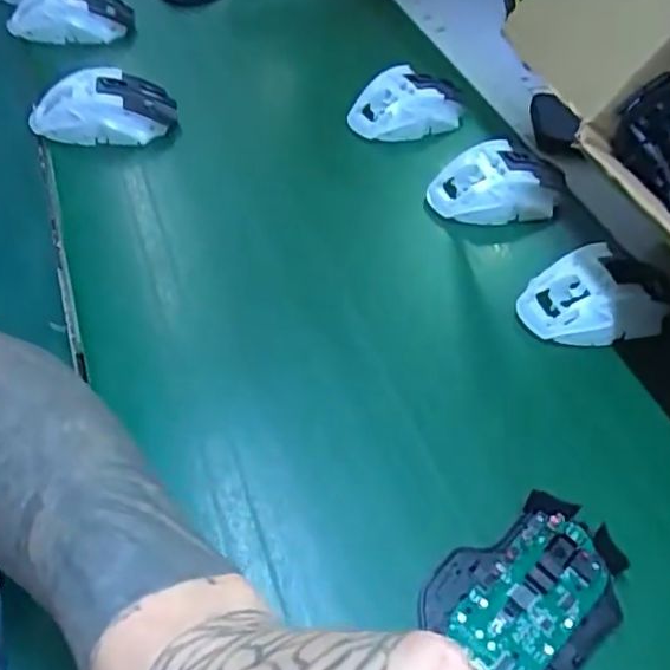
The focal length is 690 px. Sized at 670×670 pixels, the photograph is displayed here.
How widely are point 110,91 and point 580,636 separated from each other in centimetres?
50.0

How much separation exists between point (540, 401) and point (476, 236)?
16.5 centimetres

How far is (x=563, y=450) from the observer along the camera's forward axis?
395 mm

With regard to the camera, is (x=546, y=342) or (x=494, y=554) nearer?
(x=494, y=554)

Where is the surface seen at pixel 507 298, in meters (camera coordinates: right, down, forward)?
(0.122, -0.026, 0.489)

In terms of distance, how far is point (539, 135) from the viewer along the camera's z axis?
0.62m

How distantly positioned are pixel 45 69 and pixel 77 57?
0.102 feet

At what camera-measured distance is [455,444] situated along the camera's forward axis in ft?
1.33

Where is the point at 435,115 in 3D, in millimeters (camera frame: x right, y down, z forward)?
(87, -191, 597)

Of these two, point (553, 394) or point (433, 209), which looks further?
point (433, 209)

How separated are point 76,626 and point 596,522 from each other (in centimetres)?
27.3

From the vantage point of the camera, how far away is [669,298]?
18.63 inches

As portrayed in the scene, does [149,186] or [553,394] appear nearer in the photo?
[553,394]

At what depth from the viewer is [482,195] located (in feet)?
1.75

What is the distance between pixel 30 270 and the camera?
468 mm

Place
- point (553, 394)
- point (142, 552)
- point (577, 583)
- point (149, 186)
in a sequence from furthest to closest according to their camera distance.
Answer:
1. point (149, 186)
2. point (553, 394)
3. point (577, 583)
4. point (142, 552)

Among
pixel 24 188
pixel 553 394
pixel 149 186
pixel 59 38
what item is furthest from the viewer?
pixel 59 38

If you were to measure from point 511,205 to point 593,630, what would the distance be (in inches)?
12.46

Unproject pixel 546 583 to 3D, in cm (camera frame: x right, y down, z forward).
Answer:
(10.4, 12.2, 34.3)

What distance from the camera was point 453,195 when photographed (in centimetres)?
54.7

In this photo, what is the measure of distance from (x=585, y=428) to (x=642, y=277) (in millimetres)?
131

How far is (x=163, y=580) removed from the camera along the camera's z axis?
205mm

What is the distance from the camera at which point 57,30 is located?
0.64 meters
